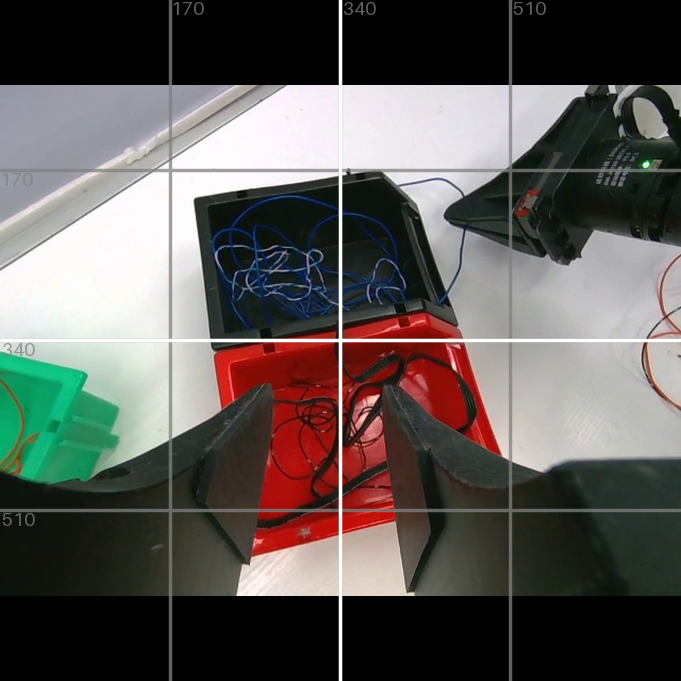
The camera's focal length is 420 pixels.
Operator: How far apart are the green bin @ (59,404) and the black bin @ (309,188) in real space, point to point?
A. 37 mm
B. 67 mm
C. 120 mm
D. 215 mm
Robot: D
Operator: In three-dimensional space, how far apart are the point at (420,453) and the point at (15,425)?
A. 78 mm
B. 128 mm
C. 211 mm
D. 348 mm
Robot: D
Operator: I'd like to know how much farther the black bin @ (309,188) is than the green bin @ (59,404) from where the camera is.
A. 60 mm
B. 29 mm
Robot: A
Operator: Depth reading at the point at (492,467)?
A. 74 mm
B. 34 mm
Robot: A
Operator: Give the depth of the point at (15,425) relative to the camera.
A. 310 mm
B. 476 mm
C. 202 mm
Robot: A
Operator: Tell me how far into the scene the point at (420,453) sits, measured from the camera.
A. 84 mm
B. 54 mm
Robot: A
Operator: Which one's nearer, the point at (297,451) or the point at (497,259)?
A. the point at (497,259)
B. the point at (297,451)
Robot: B
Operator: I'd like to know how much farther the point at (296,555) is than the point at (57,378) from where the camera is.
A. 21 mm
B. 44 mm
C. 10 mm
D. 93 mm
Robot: B
